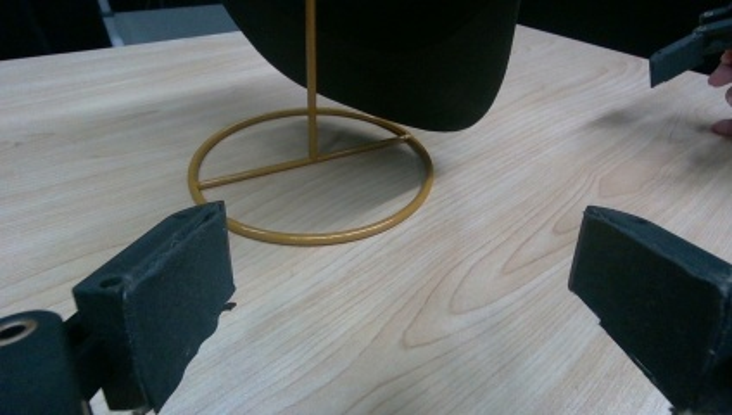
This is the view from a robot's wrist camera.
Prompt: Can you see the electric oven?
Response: nope

Prompt: Range to the surface at (182,204)? Measure in cm. Spell it out.
Response: twenty-two centimetres

Prompt: Which is farther away in this picture, the surface at (644,204) or the cap at (389,59)? Write not visible for anything that's not in the picture.
Response: the surface at (644,204)

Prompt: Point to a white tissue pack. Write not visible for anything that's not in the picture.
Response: not visible

Prompt: Checking: how far is the surface at (435,256) from my camera right now? Measure in cm. Spell it out.
Response: nineteen centimetres

